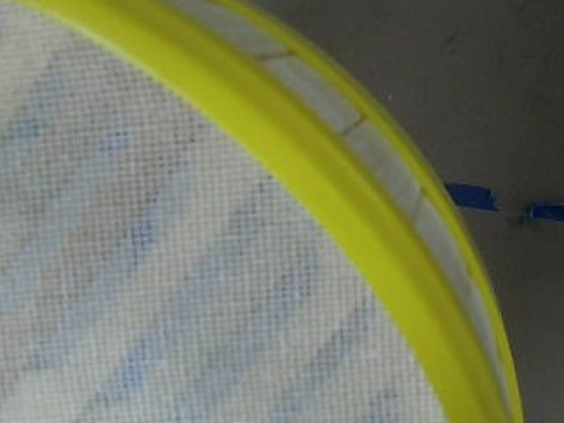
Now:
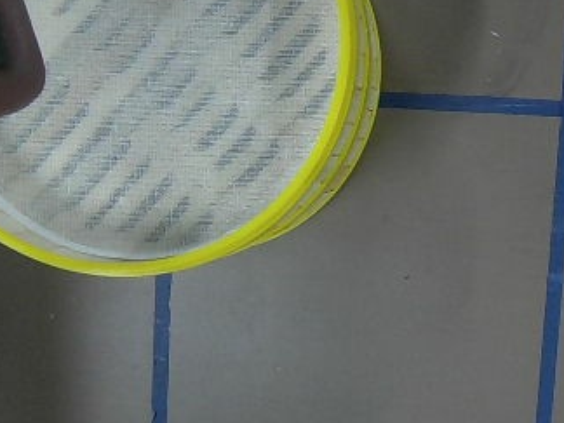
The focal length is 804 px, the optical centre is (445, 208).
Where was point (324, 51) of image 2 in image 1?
out of view
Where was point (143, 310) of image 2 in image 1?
out of view
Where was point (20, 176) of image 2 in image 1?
out of view
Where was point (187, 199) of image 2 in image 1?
out of view
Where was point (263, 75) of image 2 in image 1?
out of view
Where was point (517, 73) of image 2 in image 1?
hidden
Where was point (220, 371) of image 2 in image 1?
out of view
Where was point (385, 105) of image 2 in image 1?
out of view
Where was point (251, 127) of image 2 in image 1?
out of view
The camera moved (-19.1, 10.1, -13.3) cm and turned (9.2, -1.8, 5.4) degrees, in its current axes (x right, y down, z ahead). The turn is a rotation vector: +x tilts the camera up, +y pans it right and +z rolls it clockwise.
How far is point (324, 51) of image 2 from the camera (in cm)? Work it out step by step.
Match in image 1: out of view, so can't triangulate
Depth by eye ~ 39.7 cm
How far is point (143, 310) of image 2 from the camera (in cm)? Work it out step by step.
Match in image 1: out of view, so can't triangulate
Depth by eye ~ 50.3 cm
